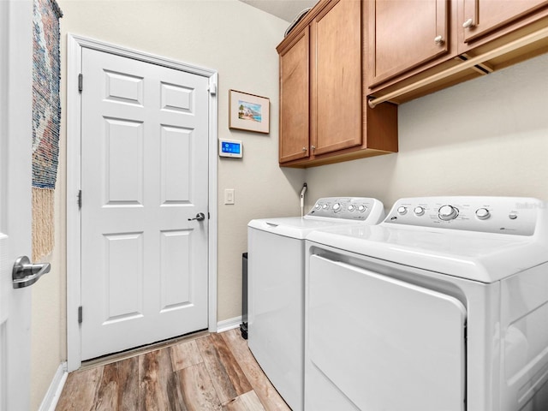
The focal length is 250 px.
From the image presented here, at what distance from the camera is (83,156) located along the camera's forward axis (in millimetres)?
1595

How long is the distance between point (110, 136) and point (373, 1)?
175 centimetres

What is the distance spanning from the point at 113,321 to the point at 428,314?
186 centimetres

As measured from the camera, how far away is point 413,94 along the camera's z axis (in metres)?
1.42

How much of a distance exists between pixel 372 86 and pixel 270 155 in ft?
3.42

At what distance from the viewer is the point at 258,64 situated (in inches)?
85.2

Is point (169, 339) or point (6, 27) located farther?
point (169, 339)

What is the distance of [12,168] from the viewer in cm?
53

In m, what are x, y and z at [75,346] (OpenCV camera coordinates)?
(-1.23, 0.87, 1.57)

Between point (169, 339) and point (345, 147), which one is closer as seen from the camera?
point (345, 147)

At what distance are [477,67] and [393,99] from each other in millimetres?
415

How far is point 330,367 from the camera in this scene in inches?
38.4

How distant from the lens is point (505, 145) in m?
1.13

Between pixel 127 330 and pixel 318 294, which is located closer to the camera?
pixel 318 294

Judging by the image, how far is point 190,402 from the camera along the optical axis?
131cm

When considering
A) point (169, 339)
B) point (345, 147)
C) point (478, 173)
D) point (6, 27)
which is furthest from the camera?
point (169, 339)

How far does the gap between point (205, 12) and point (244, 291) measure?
2187 millimetres

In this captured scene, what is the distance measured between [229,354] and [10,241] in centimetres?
154

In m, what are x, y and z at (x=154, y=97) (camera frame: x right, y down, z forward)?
(-0.84, -0.76, 1.78)

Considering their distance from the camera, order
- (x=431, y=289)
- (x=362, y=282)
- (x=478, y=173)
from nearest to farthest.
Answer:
(x=431, y=289)
(x=362, y=282)
(x=478, y=173)

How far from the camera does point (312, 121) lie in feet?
6.02

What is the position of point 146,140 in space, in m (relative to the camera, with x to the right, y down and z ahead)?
(-0.88, -0.45, 1.76)

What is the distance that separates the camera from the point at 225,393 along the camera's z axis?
54.2 inches
